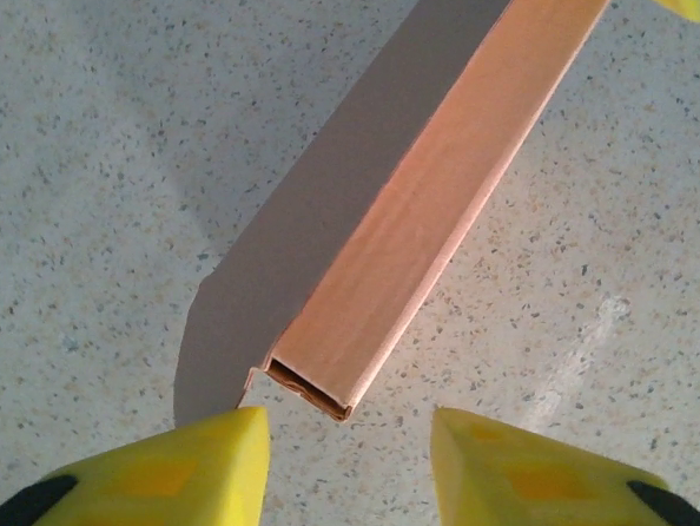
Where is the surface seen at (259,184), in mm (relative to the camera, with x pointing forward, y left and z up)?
(225, 44, 38)

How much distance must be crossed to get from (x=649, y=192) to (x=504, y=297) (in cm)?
9.5

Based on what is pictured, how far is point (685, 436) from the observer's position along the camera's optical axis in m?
0.21

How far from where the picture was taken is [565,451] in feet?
0.23

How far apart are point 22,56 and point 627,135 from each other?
0.32 metres

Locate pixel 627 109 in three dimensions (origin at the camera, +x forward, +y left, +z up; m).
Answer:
(0.241, -0.146, 0.081)

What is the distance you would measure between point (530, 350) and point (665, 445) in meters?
0.07

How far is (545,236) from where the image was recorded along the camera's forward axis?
0.23 meters

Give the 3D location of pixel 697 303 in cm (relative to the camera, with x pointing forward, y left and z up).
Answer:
(22.6, -17.1, -2.0)

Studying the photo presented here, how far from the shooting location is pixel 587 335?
0.724 feet

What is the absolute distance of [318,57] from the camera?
0.24 m

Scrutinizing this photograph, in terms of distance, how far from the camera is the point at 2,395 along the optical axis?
203 millimetres

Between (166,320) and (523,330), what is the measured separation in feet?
0.55

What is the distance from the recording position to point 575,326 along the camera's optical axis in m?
0.22

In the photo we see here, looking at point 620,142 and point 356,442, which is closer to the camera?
point 356,442

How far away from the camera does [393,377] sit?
0.699 ft

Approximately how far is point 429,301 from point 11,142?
0.22 metres

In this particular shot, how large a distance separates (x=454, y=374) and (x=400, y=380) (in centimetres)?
2.6

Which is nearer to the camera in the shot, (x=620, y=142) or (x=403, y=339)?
(x=403, y=339)

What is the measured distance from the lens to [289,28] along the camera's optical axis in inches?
9.43
